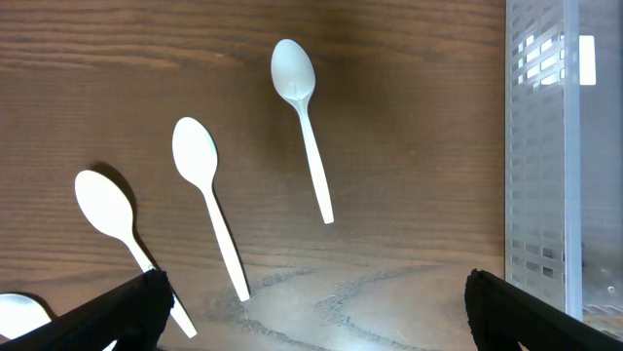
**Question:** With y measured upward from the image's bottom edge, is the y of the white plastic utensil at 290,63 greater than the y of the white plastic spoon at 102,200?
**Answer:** yes

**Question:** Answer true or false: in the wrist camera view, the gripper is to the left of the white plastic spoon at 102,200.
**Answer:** false

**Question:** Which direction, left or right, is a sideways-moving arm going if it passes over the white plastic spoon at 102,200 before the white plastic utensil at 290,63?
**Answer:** right

